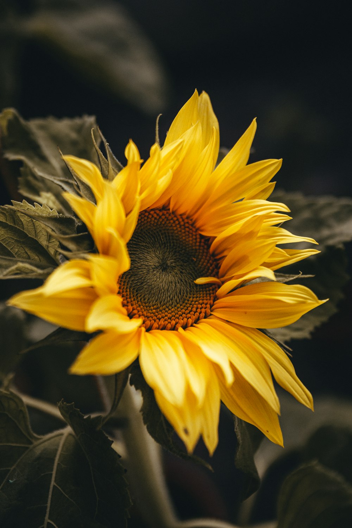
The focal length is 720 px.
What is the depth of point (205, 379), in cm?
28.6
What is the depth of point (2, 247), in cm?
31.4
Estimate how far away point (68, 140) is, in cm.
40.6
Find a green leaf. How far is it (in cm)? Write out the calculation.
Location: (158, 419)
Opposite edges: (132, 367), (208, 468)
Apparent size = √((208 − 132)² + (468 − 367)²) = 126 px
Actual size ≈ 5.3 cm
Distance = focal length × actual size / apparent size = 720 × 5.3 / 126 = 30.3 cm
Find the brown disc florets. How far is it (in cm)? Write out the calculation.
Location: (167, 272)
Opposite edges: (165, 210), (170, 329)
Apparent size = √((170 − 165)² + (329 − 210)²) = 119 px
Actual size ≈ 5.9 cm
Distance = focal length × actual size / apparent size = 720 × 5.9 / 119 = 35.7 cm
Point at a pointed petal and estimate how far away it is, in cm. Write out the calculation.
Location: (266, 305)
Opposite edges: (211, 309), (325, 300)
Apparent size = √((325 − 211)² + (309 − 300)²) = 114 px
Actual size ≈ 5.0 cm
Distance = focal length × actual size / apparent size = 720 × 5.0 / 114 = 31.6 cm
